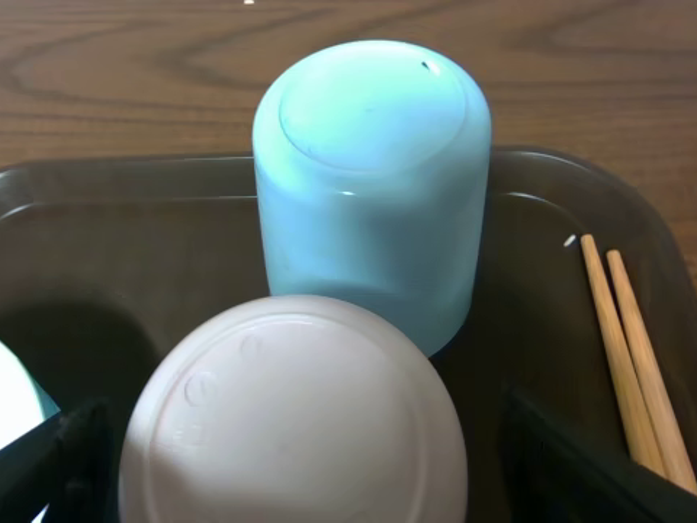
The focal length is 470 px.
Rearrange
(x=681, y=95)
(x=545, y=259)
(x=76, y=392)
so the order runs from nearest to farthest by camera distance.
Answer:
(x=76, y=392)
(x=545, y=259)
(x=681, y=95)

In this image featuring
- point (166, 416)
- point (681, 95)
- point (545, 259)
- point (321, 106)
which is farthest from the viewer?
point (681, 95)

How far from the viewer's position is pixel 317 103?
111 mm

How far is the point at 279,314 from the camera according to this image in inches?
3.32

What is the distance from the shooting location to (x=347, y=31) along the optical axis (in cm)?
27.0

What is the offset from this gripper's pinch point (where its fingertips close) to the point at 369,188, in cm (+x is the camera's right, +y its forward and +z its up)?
(1.3, 0.8, 5.0)

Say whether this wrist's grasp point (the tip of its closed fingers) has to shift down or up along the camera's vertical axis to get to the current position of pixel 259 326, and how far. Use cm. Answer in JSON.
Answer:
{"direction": "up", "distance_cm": 2.3}

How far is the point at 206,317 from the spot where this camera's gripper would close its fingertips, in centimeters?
9.4

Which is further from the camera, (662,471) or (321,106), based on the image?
(662,471)

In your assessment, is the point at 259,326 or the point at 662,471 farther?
the point at 662,471

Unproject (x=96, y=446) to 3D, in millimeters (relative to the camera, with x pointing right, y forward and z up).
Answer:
(-40, 71, -29)

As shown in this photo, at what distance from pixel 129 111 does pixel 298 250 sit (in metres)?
0.19

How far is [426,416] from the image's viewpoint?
0.246 ft

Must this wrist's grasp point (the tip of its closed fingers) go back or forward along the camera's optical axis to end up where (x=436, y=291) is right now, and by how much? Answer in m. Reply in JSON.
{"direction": "forward", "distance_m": 0.042}

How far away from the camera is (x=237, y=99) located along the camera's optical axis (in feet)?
0.80

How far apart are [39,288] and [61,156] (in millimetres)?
80

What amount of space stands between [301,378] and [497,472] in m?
0.04

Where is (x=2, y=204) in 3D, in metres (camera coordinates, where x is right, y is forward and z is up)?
(-0.161, 0.204, 0.027)

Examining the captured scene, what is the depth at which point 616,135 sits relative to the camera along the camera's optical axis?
0.712 ft

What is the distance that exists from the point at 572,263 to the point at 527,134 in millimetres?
71

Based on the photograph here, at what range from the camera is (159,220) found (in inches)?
7.91

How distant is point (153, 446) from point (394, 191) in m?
0.07

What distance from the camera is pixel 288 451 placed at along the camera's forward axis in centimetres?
7.1

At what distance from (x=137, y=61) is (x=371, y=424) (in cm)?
27.3

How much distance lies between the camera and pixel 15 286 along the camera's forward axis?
0.611 ft

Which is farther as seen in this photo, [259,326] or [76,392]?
[76,392]

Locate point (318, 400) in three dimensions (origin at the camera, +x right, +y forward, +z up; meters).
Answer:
(-0.005, 0.075, -0.022)
